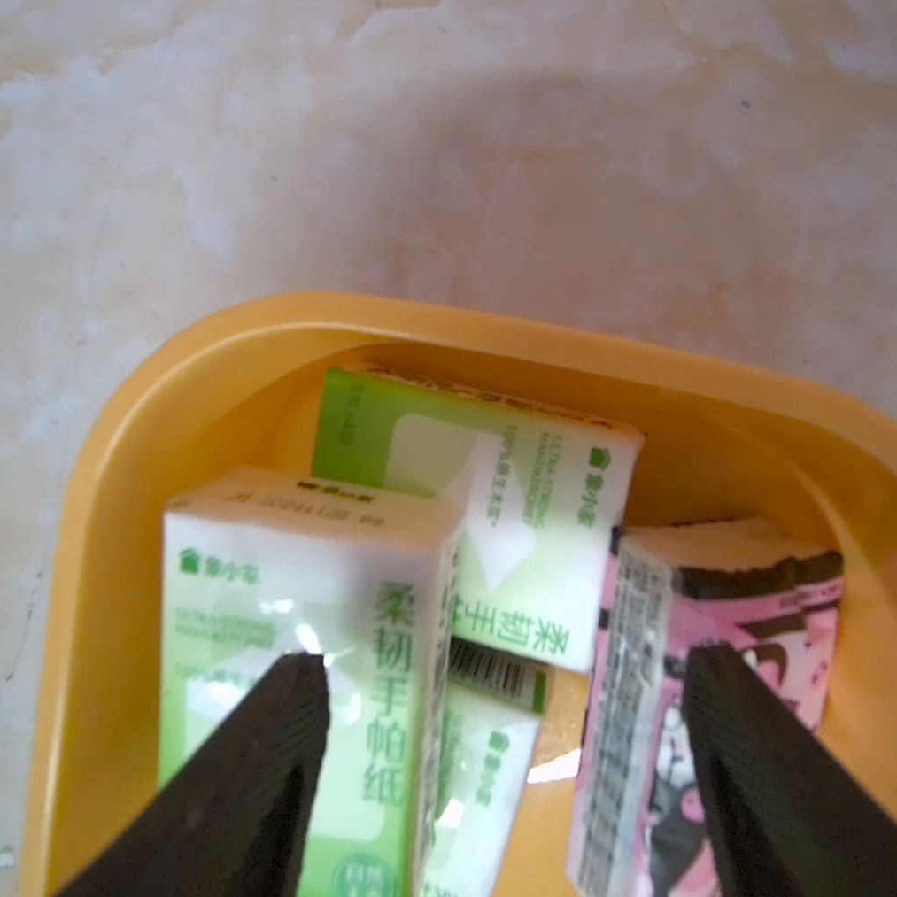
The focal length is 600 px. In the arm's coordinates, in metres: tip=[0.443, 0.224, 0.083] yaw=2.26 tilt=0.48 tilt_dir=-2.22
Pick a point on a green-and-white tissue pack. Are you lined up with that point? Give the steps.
Green-and-white tissue pack: pixel (531, 465)
Going straight down, the gripper lands at: (518, 609)
Offset right in the picture ≈ 0.003 m
Offset up in the picture ≈ 0.029 m
Picture right, in the arm's axes = (cos(yaw), sin(yaw)) = (cos(2.26), sin(2.26)) = (-0.636, 0.772)
Picture up, in the arm's axes = (-sin(yaw), cos(yaw)) = (-0.772, -0.636)
Move = offset right × picture right + offset up × picture up = 0.003 × (-0.636, 0.772) + 0.029 × (-0.772, -0.636) = (-0.024, -0.016) m
New position = tip + move = (0.443, 0.224) + (-0.024, -0.016) = (0.419, 0.208) m
Length of the move = √((-0.024)² + (-0.016)²) = 0.029 m
Lined up (within 0.02 m)? 0.029 ≥ 0.02, so no
